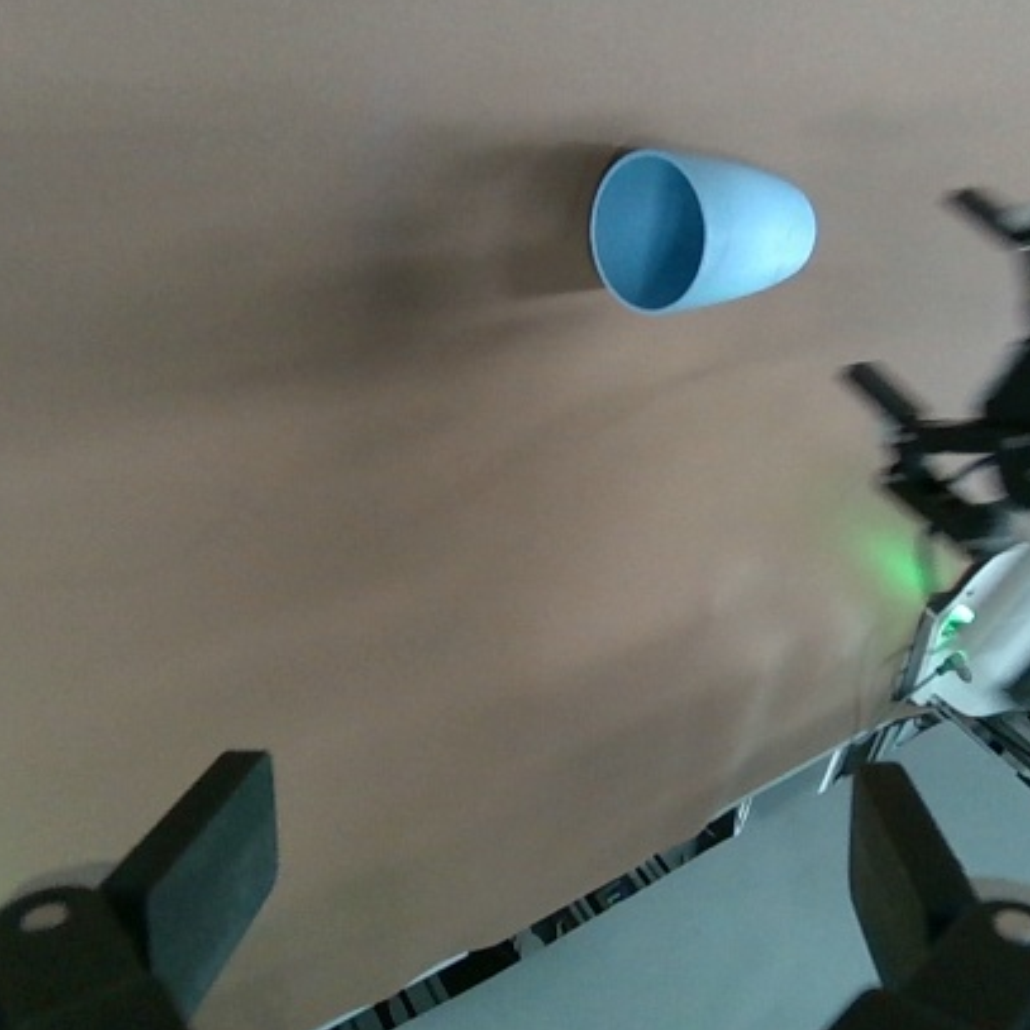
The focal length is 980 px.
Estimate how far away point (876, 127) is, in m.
0.59
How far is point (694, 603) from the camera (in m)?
0.75
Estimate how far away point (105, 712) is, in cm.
48.2
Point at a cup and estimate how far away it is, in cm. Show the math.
Location: (694, 231)
Edges: (702, 155), (702, 304)
Apparent span = 304 − 155 = 149 px
Real span ≈ 7.0 cm
Distance = focal length × real span ÷ apparent span = 980 × 7.0 ÷ 149 = 46.0 cm
